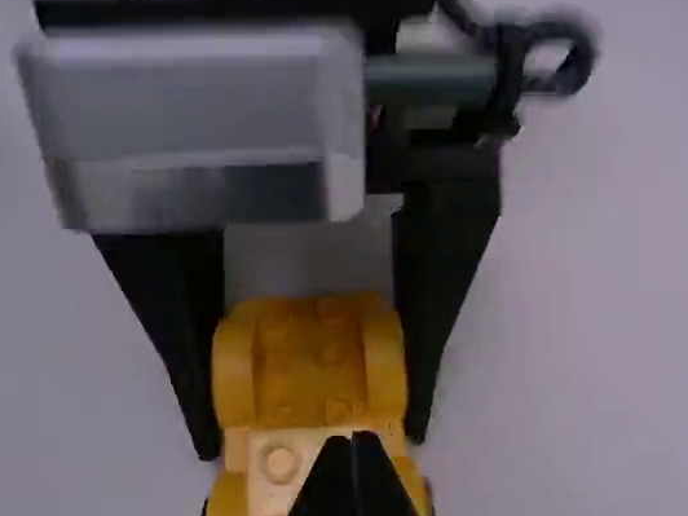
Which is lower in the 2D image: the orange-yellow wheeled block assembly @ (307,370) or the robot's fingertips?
The robot's fingertips
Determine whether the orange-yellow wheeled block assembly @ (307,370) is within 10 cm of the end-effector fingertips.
Yes
